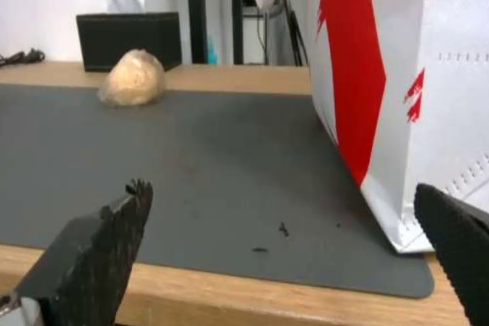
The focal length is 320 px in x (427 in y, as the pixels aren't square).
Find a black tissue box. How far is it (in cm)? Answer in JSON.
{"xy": [108, 36], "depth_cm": 72.2}
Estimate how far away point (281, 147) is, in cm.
39.6
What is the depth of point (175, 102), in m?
0.55
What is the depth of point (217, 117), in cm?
48.7
